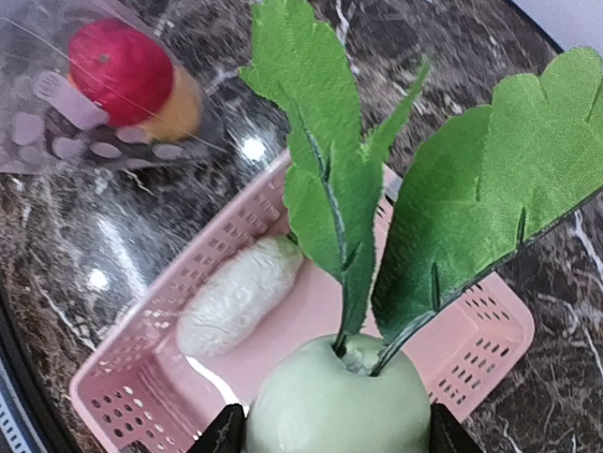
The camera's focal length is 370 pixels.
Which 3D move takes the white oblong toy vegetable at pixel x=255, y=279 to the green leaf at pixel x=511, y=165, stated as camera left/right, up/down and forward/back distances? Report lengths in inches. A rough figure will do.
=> Right: 4 in, up: 2 in and back: 8 in.
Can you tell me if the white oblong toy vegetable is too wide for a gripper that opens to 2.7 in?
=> No.
